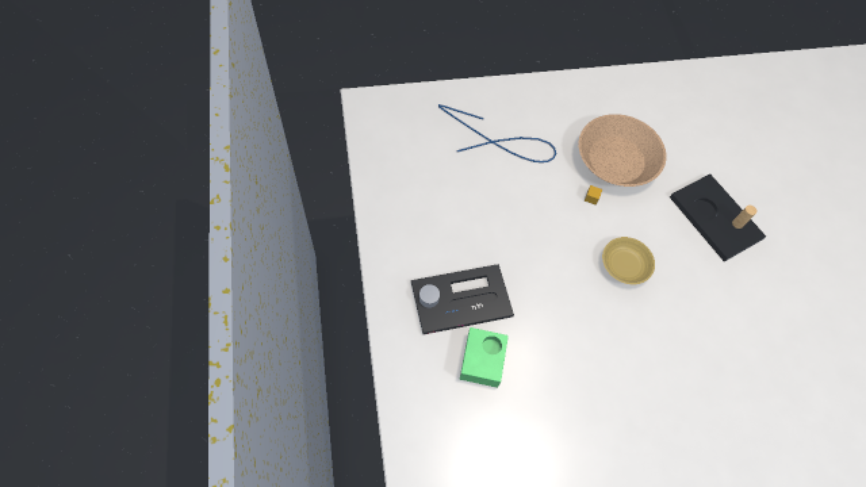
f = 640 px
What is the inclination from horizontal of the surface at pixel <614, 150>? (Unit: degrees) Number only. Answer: 0
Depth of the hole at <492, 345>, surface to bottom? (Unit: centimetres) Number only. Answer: 1.5
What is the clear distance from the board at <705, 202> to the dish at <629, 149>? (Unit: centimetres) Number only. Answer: 3.9
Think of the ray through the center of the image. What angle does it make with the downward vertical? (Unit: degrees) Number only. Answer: 28
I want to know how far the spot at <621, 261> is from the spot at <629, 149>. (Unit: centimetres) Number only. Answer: 22.3
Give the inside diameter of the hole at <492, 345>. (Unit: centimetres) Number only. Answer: 2.8
